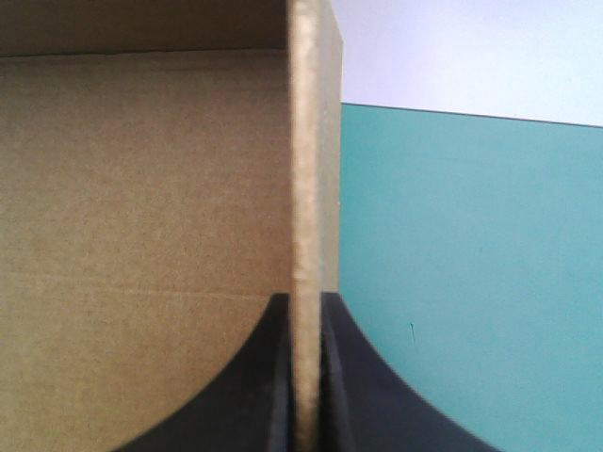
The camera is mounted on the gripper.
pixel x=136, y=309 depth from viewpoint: 17 cm.
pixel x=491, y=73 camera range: 46 cm.
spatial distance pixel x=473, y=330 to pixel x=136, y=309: 28 cm.
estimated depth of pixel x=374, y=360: 9 cm.
